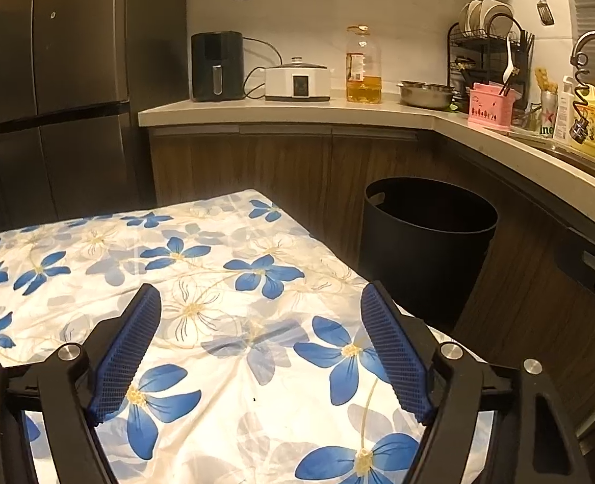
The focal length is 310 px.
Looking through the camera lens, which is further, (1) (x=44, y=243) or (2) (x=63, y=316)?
(1) (x=44, y=243)

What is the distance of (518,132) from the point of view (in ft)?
2.68

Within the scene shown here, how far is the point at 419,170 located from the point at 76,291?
1.01 metres

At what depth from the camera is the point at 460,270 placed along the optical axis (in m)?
0.39

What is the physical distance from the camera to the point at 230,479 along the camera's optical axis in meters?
0.18

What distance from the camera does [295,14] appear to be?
3.856ft

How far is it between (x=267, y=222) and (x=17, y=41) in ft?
3.62

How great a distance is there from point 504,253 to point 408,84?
0.90 meters

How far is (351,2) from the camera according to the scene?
114.4 cm

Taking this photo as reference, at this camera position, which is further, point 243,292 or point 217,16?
point 217,16

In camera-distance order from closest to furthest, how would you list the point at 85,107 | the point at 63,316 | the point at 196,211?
the point at 63,316
the point at 196,211
the point at 85,107

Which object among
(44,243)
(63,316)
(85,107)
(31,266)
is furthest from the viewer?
(85,107)

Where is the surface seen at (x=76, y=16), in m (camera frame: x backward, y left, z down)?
(-0.586, 0.651, -0.670)

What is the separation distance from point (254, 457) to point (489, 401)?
19.7 cm

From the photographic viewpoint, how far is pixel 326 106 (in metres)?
0.90

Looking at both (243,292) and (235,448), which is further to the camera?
(243,292)

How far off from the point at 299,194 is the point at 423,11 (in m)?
1.15

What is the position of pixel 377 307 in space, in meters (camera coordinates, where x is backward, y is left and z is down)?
(-0.109, -0.028, 0.023)

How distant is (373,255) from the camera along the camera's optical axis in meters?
0.45

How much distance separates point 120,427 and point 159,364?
76mm

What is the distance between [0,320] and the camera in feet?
0.78

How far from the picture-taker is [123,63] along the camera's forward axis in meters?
0.73

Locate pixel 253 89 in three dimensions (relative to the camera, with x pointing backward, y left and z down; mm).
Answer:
(-1279, 185, -675)
